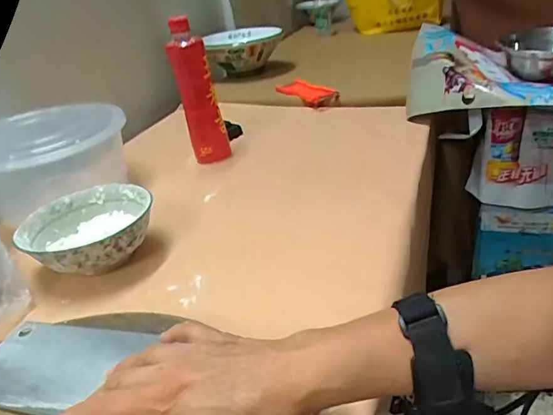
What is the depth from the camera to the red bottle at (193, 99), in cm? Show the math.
Edges: (176, 17), (216, 162)
Real size parallel to the image plane: about 24.8 cm
Size in the image = sqrt((216 - 176)^2 + (162 - 17)^2) = 150 px
Focal length: about 460 px
Depth = focal length * real size / size in the image = 460 * 24.8 / 150 = 76.1 cm
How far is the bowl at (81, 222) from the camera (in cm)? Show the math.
Edges: (12, 242), (153, 200)
Real size parallel to the image plane: about 17.8 cm
Size in the image = sqrt((153 - 12)^2 + (242 - 200)^2) = 147 px
Depth = focal length * real size / size in the image = 460 * 17.8 / 147 = 55.7 cm
